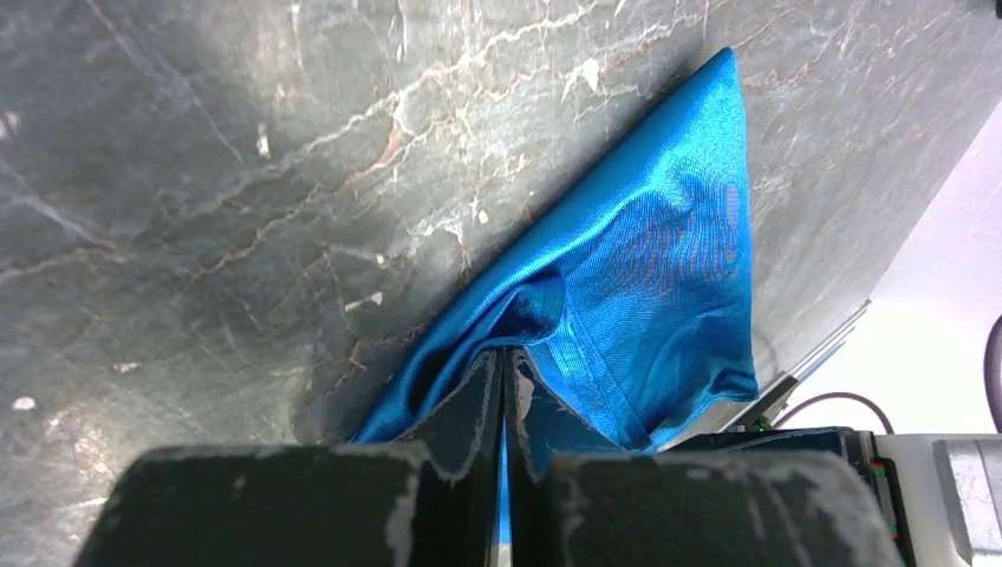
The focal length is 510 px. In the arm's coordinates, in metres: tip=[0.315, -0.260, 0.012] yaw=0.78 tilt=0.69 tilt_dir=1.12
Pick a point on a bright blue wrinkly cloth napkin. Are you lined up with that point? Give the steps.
Bright blue wrinkly cloth napkin: at (617, 288)
Spot straight below the gripper: (490, 338)
Offset right in the image ≈ 0.052 m
Offset up in the image ≈ -0.005 m, after correcting for the viewing angle (in raw pixels, the point is above the landing spot)
Image right, in the arm's axes = (cos(yaw), sin(yaw)) = (cos(0.78), sin(0.78)) = (0.711, 0.703)
Image up, in the arm's axes = (-sin(yaw), cos(yaw)) = (-0.703, 0.711)
Move = offset right × image right + offset up × image up = 0.052 × (0.711, 0.703) + (-0.005) × (-0.703, 0.711) = (0.040, 0.033) m
Goal = tip + move = (0.315, -0.260) + (0.040, 0.033) = (0.355, -0.227) m
Distance to move = √(0.040² + 0.033²) = 0.052 m
Lined up (within 0.02 m)? 0.052 ≥ 0.02, so no
